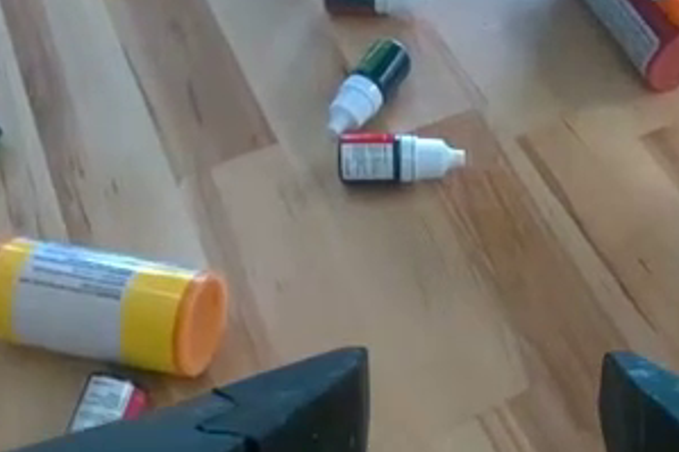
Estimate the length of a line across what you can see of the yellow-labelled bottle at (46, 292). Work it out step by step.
True size: about 3.3 cm
Edges: (36, 346), (56, 243)
Size in pixels = sqrt((56 - 36)^2 + (346 - 243)^2) = 105 px
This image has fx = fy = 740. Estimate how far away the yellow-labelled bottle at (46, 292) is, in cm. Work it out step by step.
Depth = focal length * true size / size in pixels = 740 * 3.3 / 105 = 23.3 cm
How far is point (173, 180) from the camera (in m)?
0.292
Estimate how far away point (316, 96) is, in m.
0.316
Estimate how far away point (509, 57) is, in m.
0.330
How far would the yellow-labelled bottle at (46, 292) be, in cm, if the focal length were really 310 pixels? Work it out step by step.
Depth = focal length * true size / size in pixels = 310 * 3.3 / 105 = 9.7 cm
